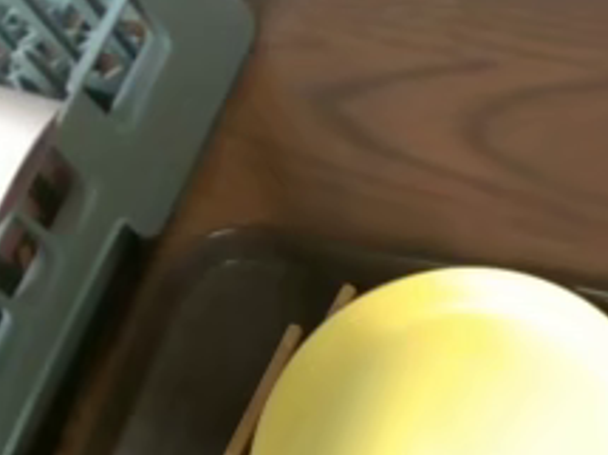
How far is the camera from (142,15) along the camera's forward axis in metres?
0.497

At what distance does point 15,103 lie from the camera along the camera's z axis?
462 millimetres

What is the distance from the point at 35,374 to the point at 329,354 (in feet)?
0.498

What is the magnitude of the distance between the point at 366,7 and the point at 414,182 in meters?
0.132

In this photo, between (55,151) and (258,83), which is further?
(258,83)

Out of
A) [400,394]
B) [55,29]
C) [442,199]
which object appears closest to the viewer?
[400,394]

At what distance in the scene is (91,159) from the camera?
1.567 ft

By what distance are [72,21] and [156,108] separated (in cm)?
11.3

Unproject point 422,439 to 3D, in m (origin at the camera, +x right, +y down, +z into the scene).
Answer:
(0.055, 0.098, 0.414)

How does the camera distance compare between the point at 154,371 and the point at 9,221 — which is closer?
the point at 9,221

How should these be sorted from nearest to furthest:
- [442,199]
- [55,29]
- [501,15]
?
[442,199]
[501,15]
[55,29]

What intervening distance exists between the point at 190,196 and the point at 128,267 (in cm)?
5.6

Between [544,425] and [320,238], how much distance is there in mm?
155

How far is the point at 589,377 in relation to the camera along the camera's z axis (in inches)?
15.78

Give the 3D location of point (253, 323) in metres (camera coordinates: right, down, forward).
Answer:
(-0.026, 0.051, 0.476)

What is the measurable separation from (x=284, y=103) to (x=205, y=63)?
0.166ft

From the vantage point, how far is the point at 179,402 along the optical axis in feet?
1.535

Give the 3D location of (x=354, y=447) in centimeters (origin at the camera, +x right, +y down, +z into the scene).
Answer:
(2.4, 10.3, 42.2)

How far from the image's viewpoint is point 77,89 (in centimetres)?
46.4

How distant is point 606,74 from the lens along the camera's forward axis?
1.577 ft

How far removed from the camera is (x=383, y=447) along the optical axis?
41.8 cm

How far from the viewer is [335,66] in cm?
54.8

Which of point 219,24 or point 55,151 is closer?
point 55,151
